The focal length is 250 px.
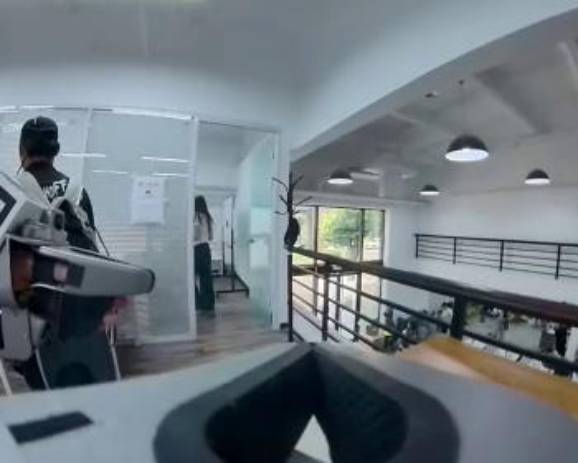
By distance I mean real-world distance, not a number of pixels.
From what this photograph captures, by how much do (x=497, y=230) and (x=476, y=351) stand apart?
6256 millimetres

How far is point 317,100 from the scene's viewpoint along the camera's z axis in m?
2.38

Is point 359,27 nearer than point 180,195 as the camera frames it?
Yes

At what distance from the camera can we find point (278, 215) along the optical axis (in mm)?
2844

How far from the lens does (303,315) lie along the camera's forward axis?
290.5 cm

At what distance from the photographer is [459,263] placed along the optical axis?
607.0cm

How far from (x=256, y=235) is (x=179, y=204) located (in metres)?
1.17

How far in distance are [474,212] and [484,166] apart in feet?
4.26

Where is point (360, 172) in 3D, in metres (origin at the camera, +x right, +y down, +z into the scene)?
(1.563, -1.295, 5.241)

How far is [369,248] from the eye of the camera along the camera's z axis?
723.6 cm

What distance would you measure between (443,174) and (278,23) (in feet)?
20.01

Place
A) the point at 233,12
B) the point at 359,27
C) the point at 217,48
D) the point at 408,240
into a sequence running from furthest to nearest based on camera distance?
the point at 408,240 > the point at 217,48 > the point at 233,12 > the point at 359,27

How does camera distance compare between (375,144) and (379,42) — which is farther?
(375,144)

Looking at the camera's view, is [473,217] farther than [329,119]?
Yes

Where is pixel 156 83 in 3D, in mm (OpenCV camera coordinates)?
(-1428, -1522, 2272)

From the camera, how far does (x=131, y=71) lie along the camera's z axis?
2.16 metres

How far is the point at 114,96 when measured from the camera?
2.14 meters

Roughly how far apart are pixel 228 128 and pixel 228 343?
2332 mm

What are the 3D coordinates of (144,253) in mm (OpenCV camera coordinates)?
(-1440, 225, 2359)

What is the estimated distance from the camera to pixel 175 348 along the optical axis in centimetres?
234.7

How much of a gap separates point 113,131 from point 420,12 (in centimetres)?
279.2

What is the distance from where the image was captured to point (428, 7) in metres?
1.05

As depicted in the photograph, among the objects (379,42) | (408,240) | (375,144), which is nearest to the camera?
(379,42)
